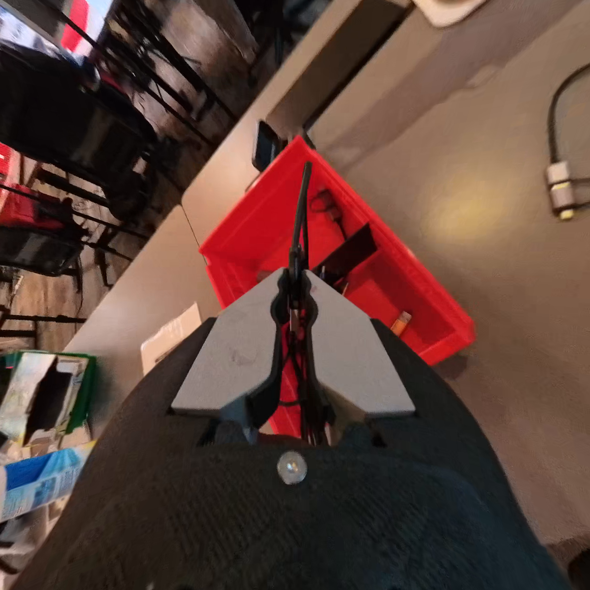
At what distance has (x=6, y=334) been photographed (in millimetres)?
3031

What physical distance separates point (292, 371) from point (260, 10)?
190.6cm

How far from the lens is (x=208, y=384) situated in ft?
0.231

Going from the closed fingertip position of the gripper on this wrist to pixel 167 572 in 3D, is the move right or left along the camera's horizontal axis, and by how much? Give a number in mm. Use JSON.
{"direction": "left", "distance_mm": 19}

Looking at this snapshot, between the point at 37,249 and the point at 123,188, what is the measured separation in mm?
772

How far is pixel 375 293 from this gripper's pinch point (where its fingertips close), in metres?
0.204

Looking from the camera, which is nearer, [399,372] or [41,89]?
[399,372]

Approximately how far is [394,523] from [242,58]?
258.4 cm

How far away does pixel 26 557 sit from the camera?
28.33 inches

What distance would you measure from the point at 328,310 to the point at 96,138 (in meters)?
2.121

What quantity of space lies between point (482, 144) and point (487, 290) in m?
0.175

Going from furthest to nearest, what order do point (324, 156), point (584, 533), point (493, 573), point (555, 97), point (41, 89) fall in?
point (41, 89) > point (324, 156) > point (555, 97) > point (584, 533) > point (493, 573)

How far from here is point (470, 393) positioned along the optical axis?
0.262 metres

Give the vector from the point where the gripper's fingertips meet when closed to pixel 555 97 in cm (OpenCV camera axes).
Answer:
(27.2, -19.2, 10.6)

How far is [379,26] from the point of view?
39.0 centimetres

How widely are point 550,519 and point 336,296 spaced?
0.308 m

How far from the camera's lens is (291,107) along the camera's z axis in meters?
0.464

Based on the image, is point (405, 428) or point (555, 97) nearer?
point (405, 428)

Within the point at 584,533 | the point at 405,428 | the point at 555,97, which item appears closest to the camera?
the point at 405,428

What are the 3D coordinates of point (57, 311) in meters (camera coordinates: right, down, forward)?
(-2.902, 0.201, 3.026)

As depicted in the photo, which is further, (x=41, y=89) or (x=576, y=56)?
(x=41, y=89)

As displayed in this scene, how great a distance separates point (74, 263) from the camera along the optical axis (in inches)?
116.78

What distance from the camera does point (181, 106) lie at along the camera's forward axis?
2.216 m

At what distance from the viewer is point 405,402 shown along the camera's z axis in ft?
0.217

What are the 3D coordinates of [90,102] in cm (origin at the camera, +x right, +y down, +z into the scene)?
(-113.7, -107.0, 137.4)

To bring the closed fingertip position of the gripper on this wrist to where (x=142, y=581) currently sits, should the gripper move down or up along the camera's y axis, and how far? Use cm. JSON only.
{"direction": "down", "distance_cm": 5.7}

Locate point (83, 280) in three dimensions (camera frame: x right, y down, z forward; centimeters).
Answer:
(-235.9, -15.9, 276.0)
